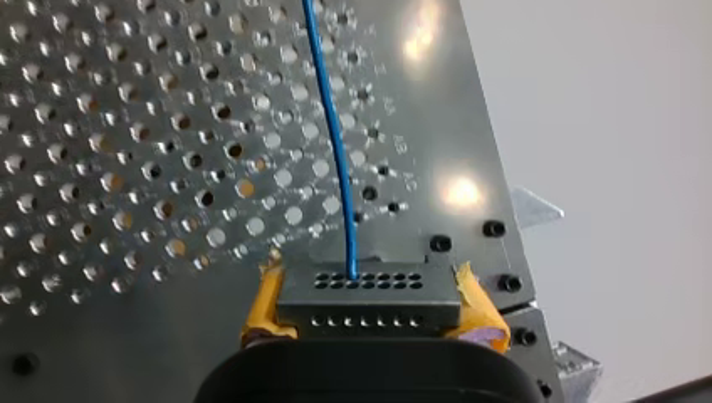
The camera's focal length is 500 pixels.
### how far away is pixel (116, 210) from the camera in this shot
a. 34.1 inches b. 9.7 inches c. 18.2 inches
b.

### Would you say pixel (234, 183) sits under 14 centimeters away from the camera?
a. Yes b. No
b.

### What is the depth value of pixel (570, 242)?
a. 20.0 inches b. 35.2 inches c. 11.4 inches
c.

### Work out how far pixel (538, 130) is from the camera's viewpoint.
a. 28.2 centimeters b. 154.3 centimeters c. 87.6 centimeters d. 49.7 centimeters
a.

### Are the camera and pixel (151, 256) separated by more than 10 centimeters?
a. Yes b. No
a.

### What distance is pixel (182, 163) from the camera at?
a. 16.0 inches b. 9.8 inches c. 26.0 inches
b.

